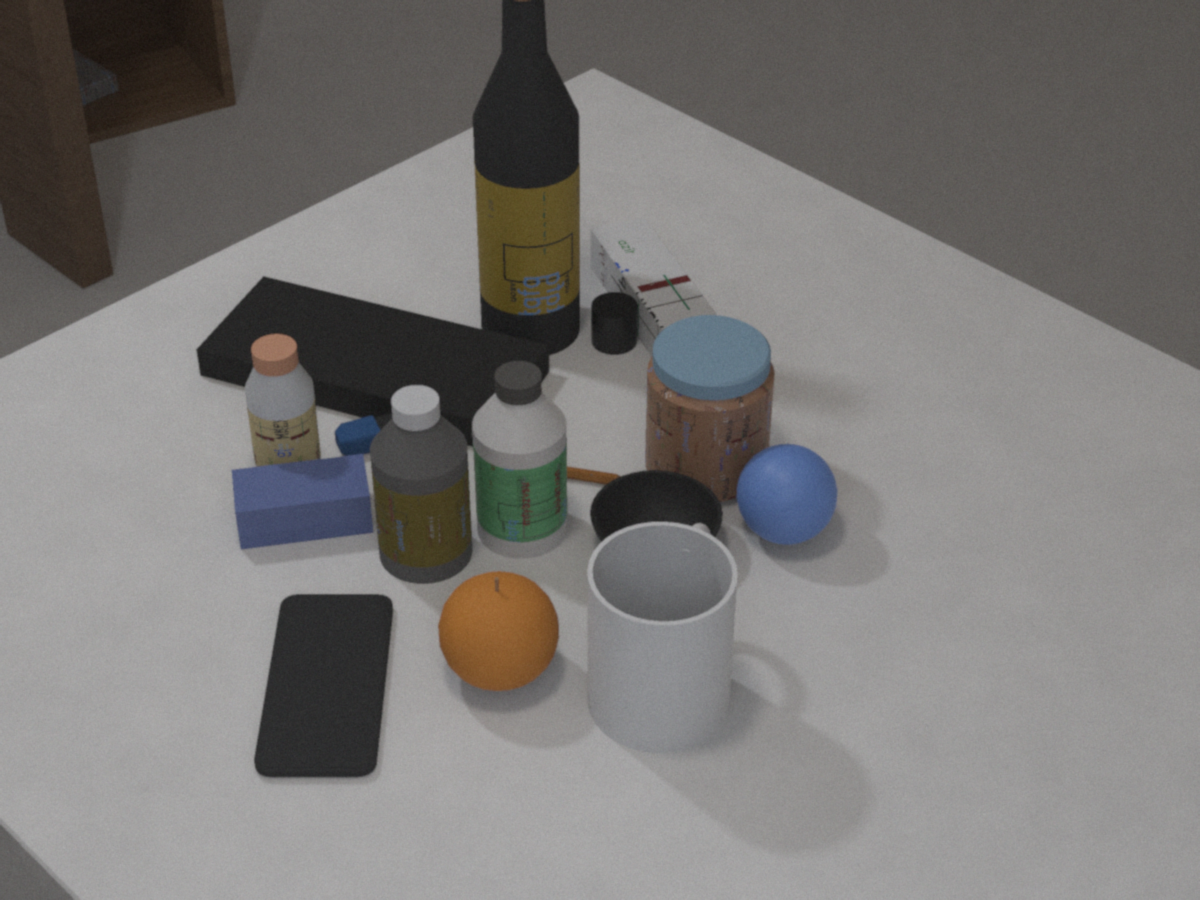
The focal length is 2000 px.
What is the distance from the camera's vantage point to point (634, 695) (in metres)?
1.181

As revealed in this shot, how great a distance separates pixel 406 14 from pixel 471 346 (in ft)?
6.648

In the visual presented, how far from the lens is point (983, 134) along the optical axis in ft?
10.134

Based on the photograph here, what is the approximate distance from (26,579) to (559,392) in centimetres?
40.3

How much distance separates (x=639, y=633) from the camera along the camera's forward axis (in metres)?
1.147

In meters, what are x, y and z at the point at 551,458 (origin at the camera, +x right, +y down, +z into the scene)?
(-0.031, 0.005, 1.296)

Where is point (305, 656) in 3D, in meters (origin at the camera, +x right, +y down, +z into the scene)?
(-0.185, 0.130, 1.259)

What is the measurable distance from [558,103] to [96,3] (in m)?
2.026

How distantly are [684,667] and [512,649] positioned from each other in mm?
110

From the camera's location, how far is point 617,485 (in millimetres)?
1359

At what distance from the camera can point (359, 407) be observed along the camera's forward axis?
4.752 feet

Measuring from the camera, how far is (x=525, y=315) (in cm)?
148.6

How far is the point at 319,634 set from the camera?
127.4 centimetres

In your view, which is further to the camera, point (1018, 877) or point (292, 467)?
point (292, 467)

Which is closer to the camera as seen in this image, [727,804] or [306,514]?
[727,804]

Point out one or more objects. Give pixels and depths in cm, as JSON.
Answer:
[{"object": "bottle", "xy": [281, 404], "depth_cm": 134.2}, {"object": "plug", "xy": [359, 434], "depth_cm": 141.4}]

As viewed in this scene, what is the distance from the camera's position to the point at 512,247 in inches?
57.04

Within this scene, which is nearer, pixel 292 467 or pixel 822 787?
pixel 822 787
